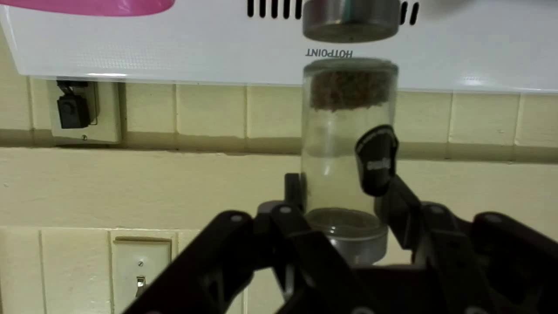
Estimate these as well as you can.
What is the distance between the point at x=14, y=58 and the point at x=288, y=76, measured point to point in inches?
about 10.4 in
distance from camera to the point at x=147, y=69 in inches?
about 12.5 in
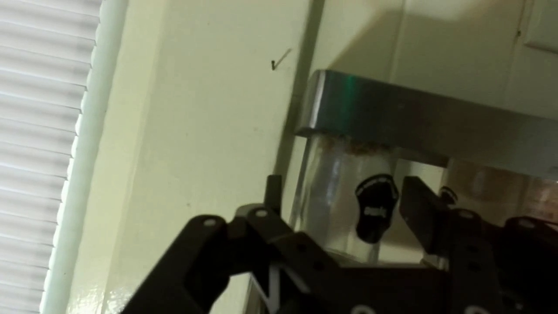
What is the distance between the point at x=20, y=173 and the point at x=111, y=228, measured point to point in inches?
about 3.7 in
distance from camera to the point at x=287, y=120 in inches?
about 7.9 in
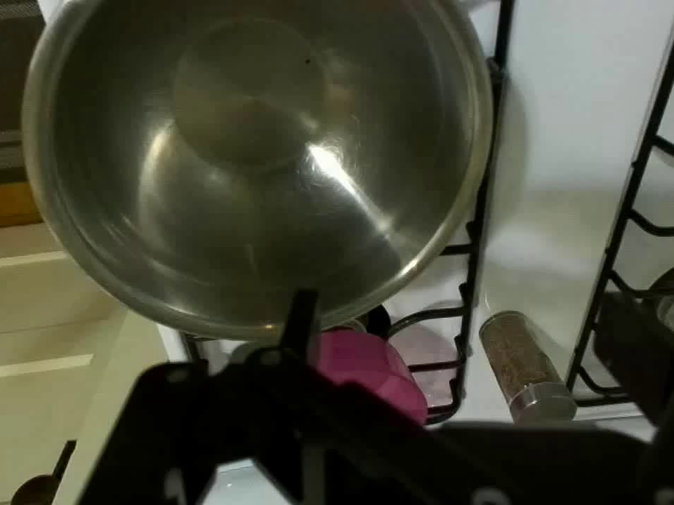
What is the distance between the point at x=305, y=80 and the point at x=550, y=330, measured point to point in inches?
about 12.3 in
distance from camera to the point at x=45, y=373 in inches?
about 47.5 in
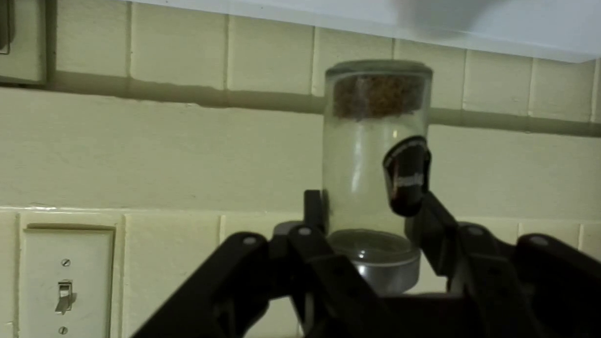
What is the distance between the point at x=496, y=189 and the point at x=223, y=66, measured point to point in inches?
about 12.0 in
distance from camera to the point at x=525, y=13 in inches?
about 13.4 in
